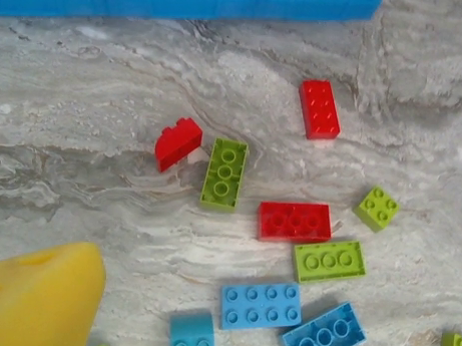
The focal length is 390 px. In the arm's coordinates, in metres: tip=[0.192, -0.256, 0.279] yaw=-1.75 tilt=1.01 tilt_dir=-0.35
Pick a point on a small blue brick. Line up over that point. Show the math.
Small blue brick: at (271, 304)
Where the gripper would land: (202, 324)
Error right in the image ≈ 0.053 m
Error up in the image ≈ 0.016 m
Image right, in the arm's axes = (cos(yaw), sin(yaw)) = (cos(-1.75), sin(-1.75)) = (-0.178, -0.984)
Image up, in the arm's axes = (-sin(yaw), cos(yaw)) = (0.984, -0.178)
Move = error right × image right + error up × image up = 0.053 × (-0.178, -0.984) + 0.016 × (0.984, -0.178) = (0.006, -0.055) m
New position = tip + move = (0.192, -0.256) + (0.006, -0.055) = (0.198, -0.311) m
Length of the move = √(0.006² + (-0.055)²) = 0.055 m
Lined up before moving (within 0.02 m)? 0.055 ≥ 0.02, so no
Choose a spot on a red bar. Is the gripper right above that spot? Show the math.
Red bar: at (284, 222)
Where the gripper would land: (202, 324)
Error right in the image ≈ 0.063 m
Error up in the image ≈ 0.083 m
Image right, in the arm's axes = (cos(yaw), sin(yaw)) = (cos(-1.75), sin(-1.75)) = (-0.178, -0.984)
Image up, in the arm's axes = (-sin(yaw), cos(yaw)) = (0.984, -0.178)
Move = error right × image right + error up × image up = 0.063 × (-0.178, -0.984) + 0.083 × (0.984, -0.178) = (0.070, -0.077) m
New position = tip + move = (0.192, -0.256) + (0.070, -0.077) = (0.262, -0.333) m
Length of the move = √(0.070² + (-0.077)²) = 0.104 m
Lined up (within 0.02 m)? 0.104 ≥ 0.02, so no
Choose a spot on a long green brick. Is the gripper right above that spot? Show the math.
Long green brick: at (320, 262)
Where the gripper would land: (202, 324)
Error right in the image ≈ 0.098 m
Error up in the image ≈ 0.052 m
Image right, in the arm's axes = (cos(yaw), sin(yaw)) = (cos(-1.75), sin(-1.75)) = (-0.178, -0.984)
Image up, in the arm's axes = (-sin(yaw), cos(yaw)) = (0.984, -0.178)
Move = error right × image right + error up × image up = 0.098 × (-0.178, -0.984) + 0.052 × (0.984, -0.178) = (0.034, -0.106) m
New position = tip + move = (0.192, -0.256) + (0.034, -0.106) = (0.226, -0.362) m
Length of the move = √(0.034² + (-0.106)²) = 0.111 m
Lined up (within 0.02 m)? 0.111 ≥ 0.02, so no
